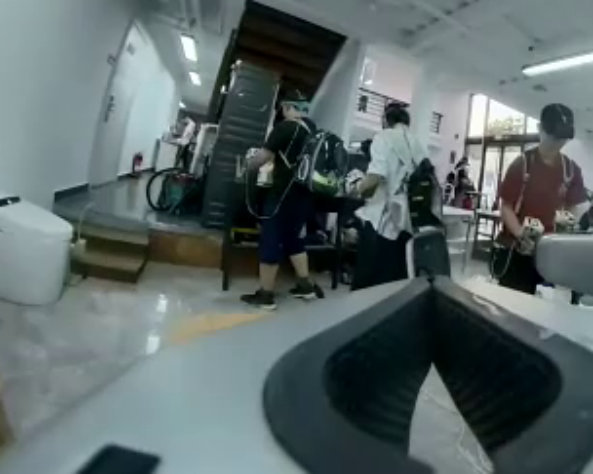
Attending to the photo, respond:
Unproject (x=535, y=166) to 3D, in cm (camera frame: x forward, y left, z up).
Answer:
(113.6, -118.3, 29.2)

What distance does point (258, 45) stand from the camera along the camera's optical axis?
3.249 metres

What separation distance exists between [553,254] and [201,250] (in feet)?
9.770

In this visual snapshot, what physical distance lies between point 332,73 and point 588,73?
3542 millimetres

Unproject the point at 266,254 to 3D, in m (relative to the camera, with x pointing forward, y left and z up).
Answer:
(2.292, 0.215, -0.126)

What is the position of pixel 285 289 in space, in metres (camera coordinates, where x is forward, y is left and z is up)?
(2.715, 0.096, -0.444)

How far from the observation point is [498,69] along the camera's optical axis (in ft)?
9.350

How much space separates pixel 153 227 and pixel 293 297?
4.488 ft

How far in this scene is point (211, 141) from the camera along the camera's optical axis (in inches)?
144.39

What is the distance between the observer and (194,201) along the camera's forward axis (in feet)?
11.758

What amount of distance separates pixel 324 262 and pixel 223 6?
10.487ft

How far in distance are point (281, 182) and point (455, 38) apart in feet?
8.522

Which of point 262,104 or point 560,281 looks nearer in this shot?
point 560,281

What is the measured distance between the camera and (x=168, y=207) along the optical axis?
344.3 cm

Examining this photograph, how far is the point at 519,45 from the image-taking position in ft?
6.997

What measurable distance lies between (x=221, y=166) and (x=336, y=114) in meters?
1.462

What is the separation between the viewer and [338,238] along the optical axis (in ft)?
9.001

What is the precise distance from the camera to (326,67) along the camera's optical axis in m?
3.532

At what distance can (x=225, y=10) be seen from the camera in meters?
3.115
